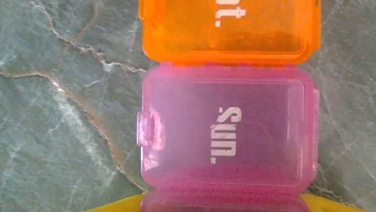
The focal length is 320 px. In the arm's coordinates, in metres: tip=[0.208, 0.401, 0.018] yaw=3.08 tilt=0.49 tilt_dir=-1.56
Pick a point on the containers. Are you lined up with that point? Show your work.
Containers: pixel (229, 124)
Spot straight below the gripper: (226, 209)
Error right in the image ≈ 0.001 m
Error up in the image ≈ 0.026 m
Image right, in the arm's axes = (cos(yaw), sin(yaw)) = (cos(3.08), sin(3.08)) = (-0.998, 0.062)
Image up, in the arm's axes = (-sin(yaw), cos(yaw)) = (-0.062, -0.998)
Move = error right × image right + error up × image up = 0.001 × (-0.998, 0.062) + 0.026 × (-0.062, -0.998) = (-0.003, -0.026) m
Goal = tip + move = (0.208, 0.401) + (-0.003, -0.026) = (0.205, 0.375) m
Distance to move = √((-0.003)² + (-0.026)²) = 0.026 m
Lined up (within 0.02 m)? 0.026 ≥ 0.02, so no
